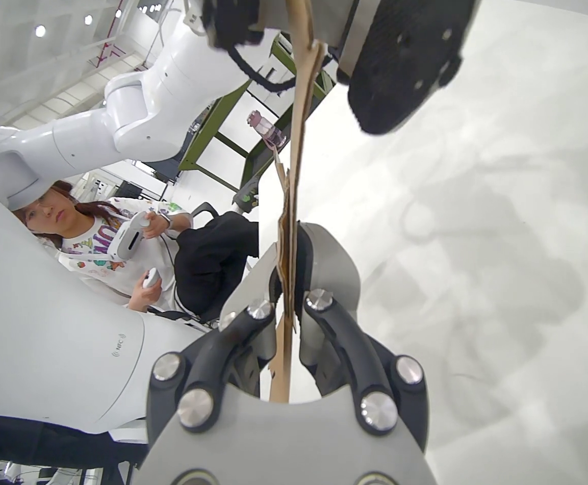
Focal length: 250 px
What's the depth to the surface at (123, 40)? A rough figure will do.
It's roughly 486 centimetres from the lens.
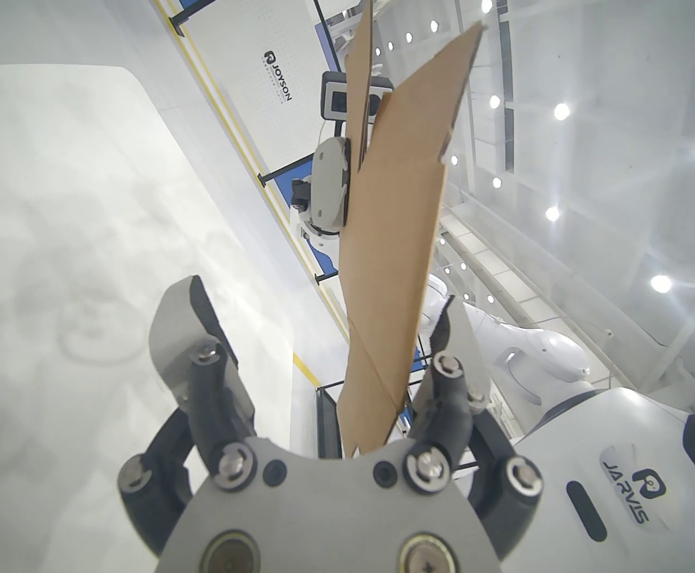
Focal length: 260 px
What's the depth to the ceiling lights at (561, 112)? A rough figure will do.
It's roughly 319 centimetres from the lens.
